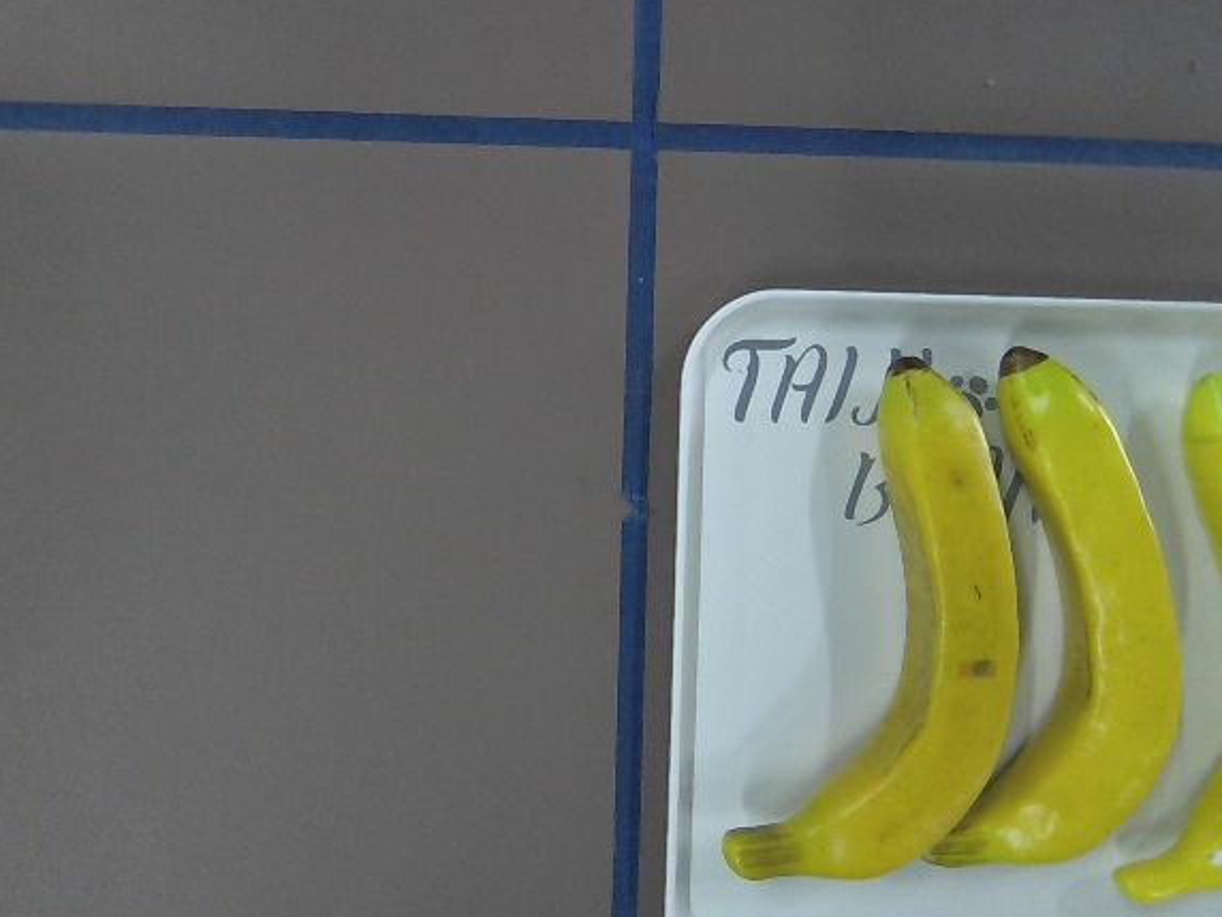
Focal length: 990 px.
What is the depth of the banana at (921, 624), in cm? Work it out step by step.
Real span: about 16.3 cm
Edges: (833, 877), (986, 441)
Apparent span = sqrt((986 - 833)^2 + (877 - 441)^2) = 462 px
Depth = focal length * real span / apparent span = 990 * 16.3 / 462 = 34.9 cm
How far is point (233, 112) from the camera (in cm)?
35.4
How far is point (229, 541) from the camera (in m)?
0.364
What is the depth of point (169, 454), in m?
0.361
